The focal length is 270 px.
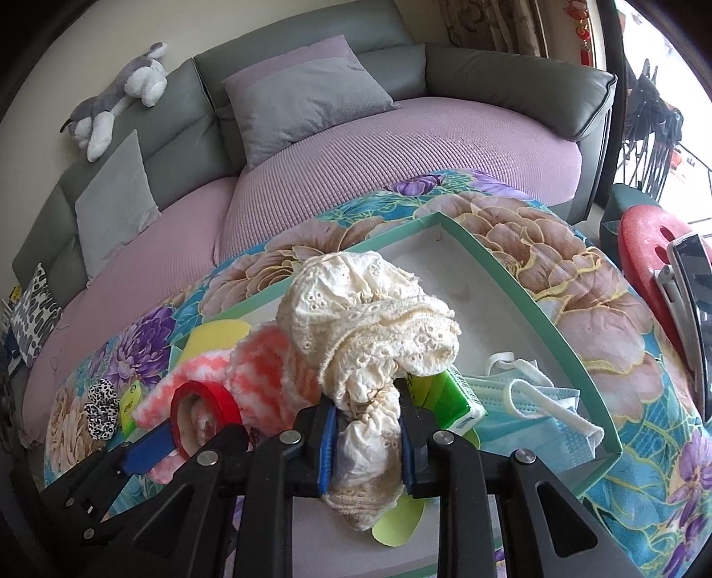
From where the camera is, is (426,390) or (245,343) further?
(245,343)

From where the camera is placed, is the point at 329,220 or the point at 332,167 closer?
the point at 329,220

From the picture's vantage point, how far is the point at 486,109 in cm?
46.1

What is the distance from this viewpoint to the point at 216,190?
2.104 ft

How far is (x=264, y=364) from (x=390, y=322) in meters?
0.081

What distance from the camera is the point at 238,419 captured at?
0.132 meters

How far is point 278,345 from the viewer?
0.139 m

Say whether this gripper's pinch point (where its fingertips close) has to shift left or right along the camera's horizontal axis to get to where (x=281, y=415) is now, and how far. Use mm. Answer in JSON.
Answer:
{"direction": "left", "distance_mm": 43}

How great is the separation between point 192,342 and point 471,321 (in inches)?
9.08

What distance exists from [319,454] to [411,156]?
433mm

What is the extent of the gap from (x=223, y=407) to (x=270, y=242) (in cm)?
24.9

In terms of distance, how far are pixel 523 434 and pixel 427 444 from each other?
6.4 cm

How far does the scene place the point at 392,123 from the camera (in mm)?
472

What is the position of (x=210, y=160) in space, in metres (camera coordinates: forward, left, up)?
(0.678, 0.483, 0.494)

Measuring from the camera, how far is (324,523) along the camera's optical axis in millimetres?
133

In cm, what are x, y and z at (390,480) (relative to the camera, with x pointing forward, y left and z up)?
(8.1, -1.0, -5.7)

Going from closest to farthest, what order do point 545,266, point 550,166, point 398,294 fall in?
point 398,294 < point 545,266 < point 550,166

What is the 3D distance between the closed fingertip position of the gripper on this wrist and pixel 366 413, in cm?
4.0

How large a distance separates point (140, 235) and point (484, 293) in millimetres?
843

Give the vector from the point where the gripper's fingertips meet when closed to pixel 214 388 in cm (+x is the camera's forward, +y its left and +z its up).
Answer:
(0.5, 8.4, -0.5)

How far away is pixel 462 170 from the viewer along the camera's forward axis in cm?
32.2

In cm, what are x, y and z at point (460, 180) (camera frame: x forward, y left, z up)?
(29.7, -12.4, 16.7)

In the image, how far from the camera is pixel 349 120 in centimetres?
54.9

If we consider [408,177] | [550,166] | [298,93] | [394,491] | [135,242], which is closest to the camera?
[394,491]

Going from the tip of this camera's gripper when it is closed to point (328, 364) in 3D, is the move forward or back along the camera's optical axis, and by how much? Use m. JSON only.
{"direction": "back", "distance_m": 0.033}

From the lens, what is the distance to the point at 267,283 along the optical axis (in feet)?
0.914
